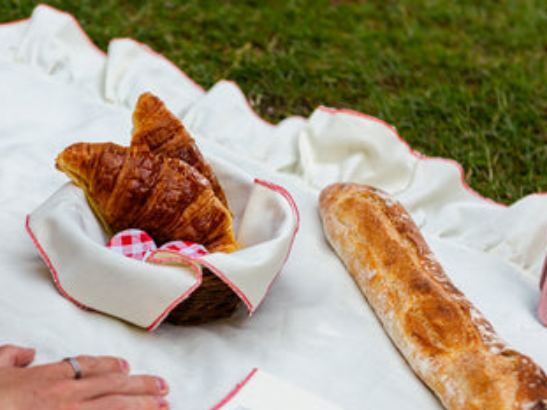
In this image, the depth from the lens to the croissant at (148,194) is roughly 1.43 metres.
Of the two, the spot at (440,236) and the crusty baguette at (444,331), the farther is the spot at (440,236).
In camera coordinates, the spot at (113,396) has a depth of 1.29 metres.
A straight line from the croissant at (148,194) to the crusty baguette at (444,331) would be 0.31 metres long.
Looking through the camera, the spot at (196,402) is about 1.34 metres away.
